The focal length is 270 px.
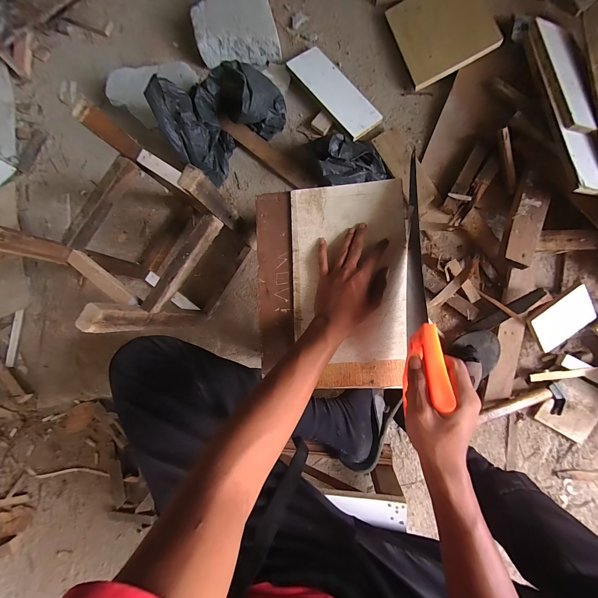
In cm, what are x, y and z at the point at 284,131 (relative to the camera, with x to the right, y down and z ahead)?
(-3.7, -43.6, 71.1)

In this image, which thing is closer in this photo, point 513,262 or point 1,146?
point 513,262

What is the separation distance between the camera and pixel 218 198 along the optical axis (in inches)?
16.71

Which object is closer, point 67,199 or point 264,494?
point 264,494

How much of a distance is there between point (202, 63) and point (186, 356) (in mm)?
775

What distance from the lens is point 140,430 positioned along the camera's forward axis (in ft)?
1.336

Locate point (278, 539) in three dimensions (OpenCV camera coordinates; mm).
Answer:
(-26, 308, 349)

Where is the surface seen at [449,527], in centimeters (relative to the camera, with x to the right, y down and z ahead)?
(16.0, 24.2, 28.9)

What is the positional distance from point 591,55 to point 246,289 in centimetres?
93.1

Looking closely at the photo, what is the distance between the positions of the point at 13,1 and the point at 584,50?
145.4 cm

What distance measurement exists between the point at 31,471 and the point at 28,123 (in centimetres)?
95.9

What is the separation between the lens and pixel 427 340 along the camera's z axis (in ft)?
1.051

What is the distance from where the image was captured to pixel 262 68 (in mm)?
728

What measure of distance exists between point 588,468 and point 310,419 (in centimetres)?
68.9

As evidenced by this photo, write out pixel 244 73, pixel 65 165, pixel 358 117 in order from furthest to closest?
1. pixel 65 165
2. pixel 358 117
3. pixel 244 73

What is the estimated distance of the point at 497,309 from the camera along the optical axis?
0.608 metres

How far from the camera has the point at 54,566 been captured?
2.337 feet

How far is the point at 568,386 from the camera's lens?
638 mm

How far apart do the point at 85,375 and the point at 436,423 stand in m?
0.817

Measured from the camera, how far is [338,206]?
46.1 cm

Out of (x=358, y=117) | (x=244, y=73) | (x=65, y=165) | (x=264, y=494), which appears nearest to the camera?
(x=264, y=494)

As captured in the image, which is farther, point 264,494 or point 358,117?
point 358,117

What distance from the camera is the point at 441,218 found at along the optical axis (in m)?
0.652
